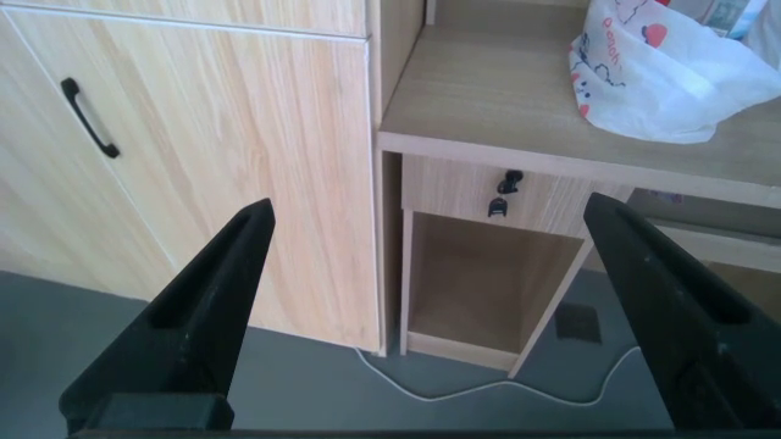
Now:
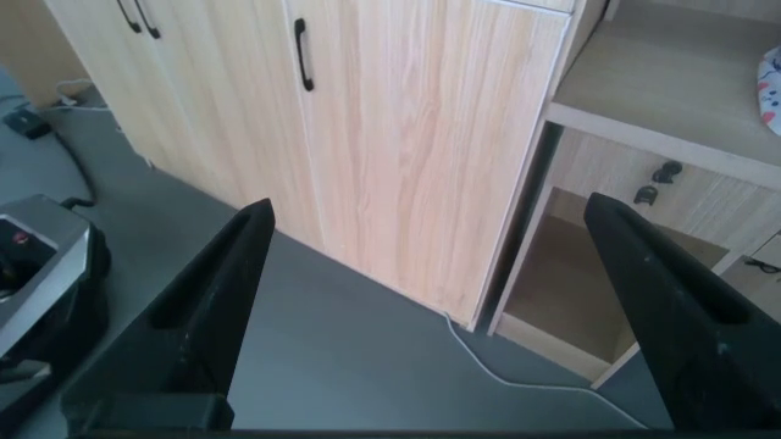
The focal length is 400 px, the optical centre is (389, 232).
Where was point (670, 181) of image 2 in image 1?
[515, 189]
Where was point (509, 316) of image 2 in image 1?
[415, 334]
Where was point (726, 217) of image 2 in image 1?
[574, 212]
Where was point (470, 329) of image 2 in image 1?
[382, 355]
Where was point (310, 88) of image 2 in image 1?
[114, 154]
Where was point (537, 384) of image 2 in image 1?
[458, 391]
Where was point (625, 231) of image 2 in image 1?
on the gripper
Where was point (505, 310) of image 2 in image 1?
[410, 329]
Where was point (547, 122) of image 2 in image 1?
[384, 152]
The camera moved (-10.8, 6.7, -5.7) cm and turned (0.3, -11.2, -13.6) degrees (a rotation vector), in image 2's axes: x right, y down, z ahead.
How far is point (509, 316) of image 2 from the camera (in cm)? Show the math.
In image 1: (415, 334)
Lens distortion: small
With the camera's turn undone = (415, 334) rotated by (-0.3, 11.2, 13.6) degrees = (469, 352)
Disparity in x = 469 − 509 = -40 px
Pixels from centre = 469 − 389 = 80 px
Depth = (focal length × move right − pixels from centre × move ahead) / disparity = (400 × (-10.8) − 80 × (-5.7)) / (-40) = (-4320 − (-456)) / (-40) = -3864 / (-40) = 96.6 cm
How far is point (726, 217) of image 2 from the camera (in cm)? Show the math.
In image 1: (574, 212)
Lens distortion: small
With the camera's turn undone = (574, 212) rotated by (-0.3, 11.2, 13.6) degrees = (678, 271)
Disparity in y = 271 − 217 = 54 px
Pixels from centre = 271 − 232 = 39 px
Depth = (focal length × move down − pixels from centre × move ahead) / disparity = (400 × 6.7 − 39 × (-5.7)) / 54 = (2680 − (-222.3)) / 54 = 2902.3 / 54 = 53.7 cm
